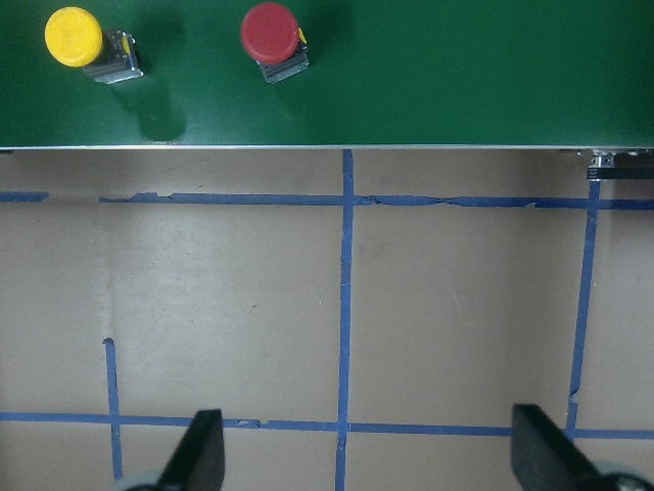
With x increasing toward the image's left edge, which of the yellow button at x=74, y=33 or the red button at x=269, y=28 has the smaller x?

the red button

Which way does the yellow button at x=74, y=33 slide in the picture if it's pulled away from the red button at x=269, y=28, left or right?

left

